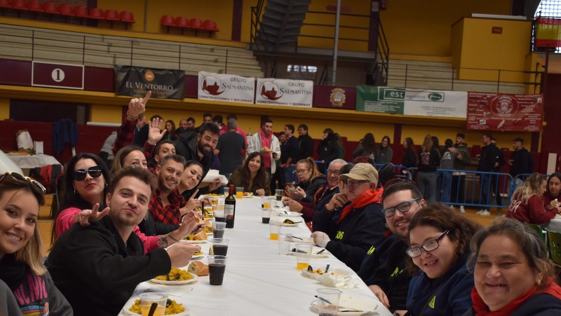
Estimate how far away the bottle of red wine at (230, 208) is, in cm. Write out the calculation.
Edges: (231, 183), (228, 228)
Real size ~ 39.2 cm
Size in pixels = sqrt((231 - 228)**2 + (228 - 183)**2) = 45 px
Focal length ~ 610 px
Distance from the camera = focal length * real size / size in pixels = 610 * 39.2 / 45 = 531.4 cm
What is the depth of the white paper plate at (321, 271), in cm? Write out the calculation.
Edges: (301, 273), (352, 271)
Real size ~ 28.4 cm
Size in pixels = sqrt((352 - 301)**2 + (273 - 271)**2) = 51 px
Distance from the camera = focal length * real size / size in pixels = 610 * 28.4 / 51 = 339.7 cm
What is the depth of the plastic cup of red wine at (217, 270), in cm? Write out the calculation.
Edges: (217, 255), (217, 285)
Real size ~ 14.7 cm
Size in pixels = 285 - 255 = 30 px
Distance from the camera = focal length * real size / size in pixels = 610 * 14.7 / 30 = 298.9 cm
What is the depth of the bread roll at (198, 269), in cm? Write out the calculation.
Edges: (187, 268), (208, 268)
Real size ~ 11.1 cm
Size in pixels = 208 - 187 = 21 px
Distance from the camera = focal length * real size / size in pixels = 610 * 11.1 / 21 = 322.4 cm
